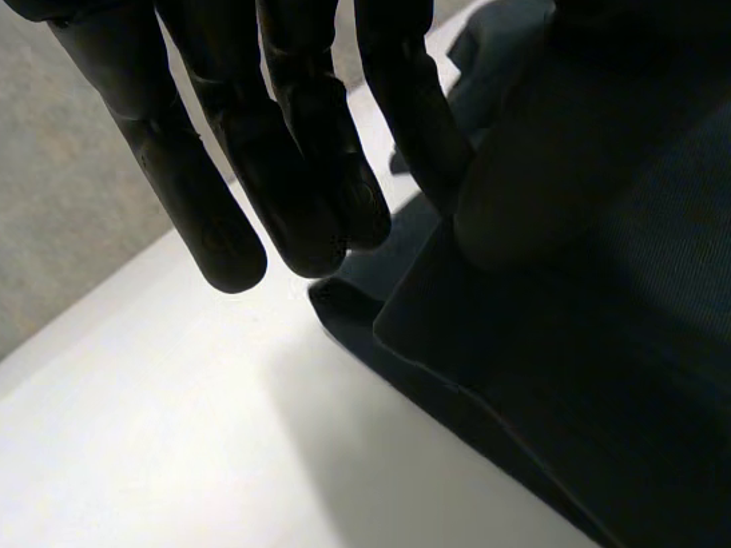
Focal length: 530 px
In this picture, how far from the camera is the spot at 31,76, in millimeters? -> About 556 millimeters.
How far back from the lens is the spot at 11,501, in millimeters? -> About 361 millimeters.
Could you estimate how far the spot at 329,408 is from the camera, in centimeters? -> About 26.6 centimeters.
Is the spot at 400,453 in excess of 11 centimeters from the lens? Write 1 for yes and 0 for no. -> 1
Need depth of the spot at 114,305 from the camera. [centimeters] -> About 56.1 centimeters.
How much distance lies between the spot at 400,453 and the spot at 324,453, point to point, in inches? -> About 1.6 inches.
